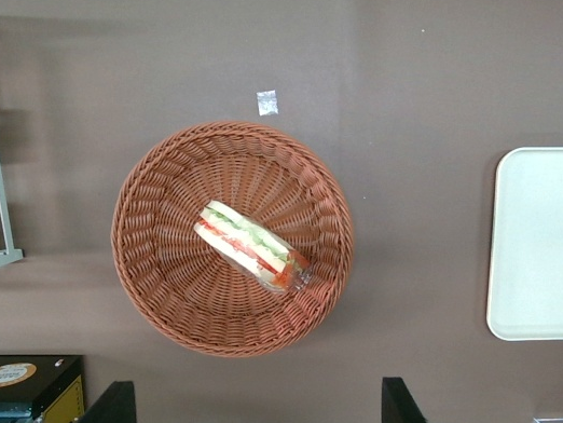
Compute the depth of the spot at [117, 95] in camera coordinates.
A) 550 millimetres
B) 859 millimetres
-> A
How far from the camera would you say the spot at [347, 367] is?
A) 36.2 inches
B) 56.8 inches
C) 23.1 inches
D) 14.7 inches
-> C
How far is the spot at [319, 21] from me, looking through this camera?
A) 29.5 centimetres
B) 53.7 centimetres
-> B
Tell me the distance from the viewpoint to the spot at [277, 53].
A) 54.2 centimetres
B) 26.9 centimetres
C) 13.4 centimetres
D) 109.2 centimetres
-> A
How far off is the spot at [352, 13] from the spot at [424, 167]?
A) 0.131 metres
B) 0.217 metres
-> B
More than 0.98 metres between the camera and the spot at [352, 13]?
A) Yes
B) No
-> B
